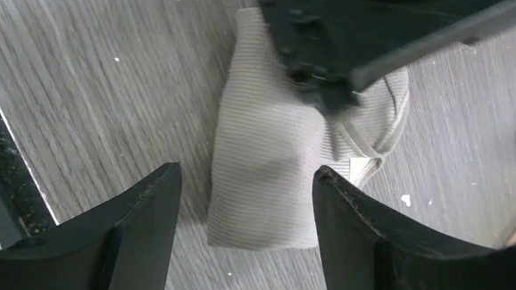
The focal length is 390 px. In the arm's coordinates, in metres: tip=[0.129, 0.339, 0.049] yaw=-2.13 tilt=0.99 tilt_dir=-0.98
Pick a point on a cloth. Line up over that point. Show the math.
Cloth: pixel (276, 139)
Spot straight below the gripper: (213, 167)
Offset right in the image: about 0.021 m
Offset up in the image: about 0.012 m
Image right, in the arm's axes = (cos(yaw), sin(yaw)) = (cos(-2.13), sin(-2.13)) = (-0.531, -0.848)
Image up, in the arm's axes = (-sin(yaw), cos(yaw)) = (0.848, -0.531)
Move = offset right * image right + offset up * image up = 0.021 * (-0.531, -0.848) + 0.012 * (0.848, -0.531) = (-0.001, -0.024) m
New position = tip + move = (0.129, 0.339) + (-0.001, -0.024) = (0.128, 0.315) m
Length of the move = sqrt((-0.001)^2 + (-0.024)^2) = 0.024 m
Lined up before moving (within 0.02 m)? 0.024 >= 0.02, so no
